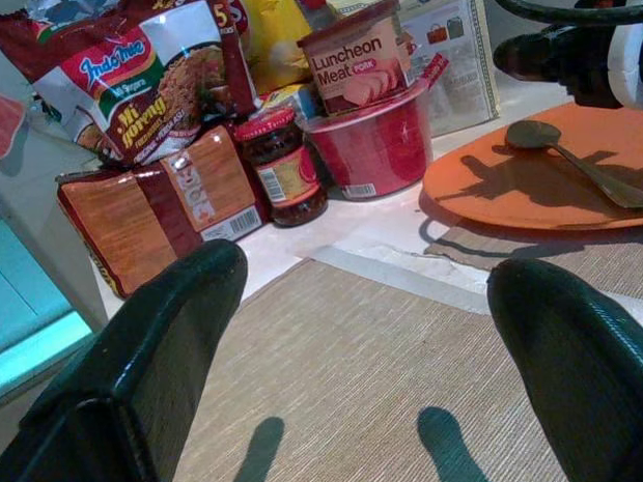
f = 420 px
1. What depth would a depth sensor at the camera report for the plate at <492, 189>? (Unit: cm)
31.3 cm
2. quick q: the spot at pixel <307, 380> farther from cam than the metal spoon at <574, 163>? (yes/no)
no
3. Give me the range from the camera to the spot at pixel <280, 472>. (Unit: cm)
18.1 cm
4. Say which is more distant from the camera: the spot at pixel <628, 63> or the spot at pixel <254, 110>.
the spot at pixel <254, 110>
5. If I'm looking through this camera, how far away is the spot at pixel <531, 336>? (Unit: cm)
8.3 cm
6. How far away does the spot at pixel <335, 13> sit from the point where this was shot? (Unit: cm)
44.5 cm
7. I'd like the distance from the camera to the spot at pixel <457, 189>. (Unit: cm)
32.6 cm
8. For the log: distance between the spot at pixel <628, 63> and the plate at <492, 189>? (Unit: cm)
13.5 cm
